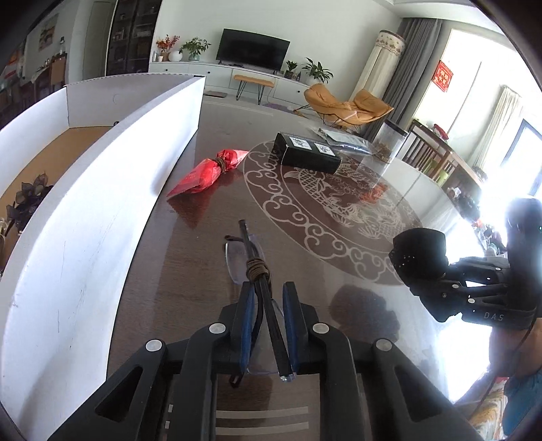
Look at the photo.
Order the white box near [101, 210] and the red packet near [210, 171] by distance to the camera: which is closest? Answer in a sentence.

The nearer to the camera, of the white box near [101, 210] and the red packet near [210, 171], is the white box.

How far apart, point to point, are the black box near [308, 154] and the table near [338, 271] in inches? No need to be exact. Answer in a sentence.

The estimated distance from the table near [338, 271] to the black box near [308, 154] is 7 in.

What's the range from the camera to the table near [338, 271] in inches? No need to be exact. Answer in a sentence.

Along the camera's viewing axis, the table near [338, 271] is 8 in out.

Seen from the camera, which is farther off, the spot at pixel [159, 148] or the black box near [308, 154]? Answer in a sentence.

Measured from the camera, the farther of the spot at pixel [159, 148] and the black box near [308, 154] is the black box near [308, 154].

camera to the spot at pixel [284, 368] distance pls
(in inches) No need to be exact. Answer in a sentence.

From the viewpoint of this photo, the spot at pixel [284, 368] is 3 in away.

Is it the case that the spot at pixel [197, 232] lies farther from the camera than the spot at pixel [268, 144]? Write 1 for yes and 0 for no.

0

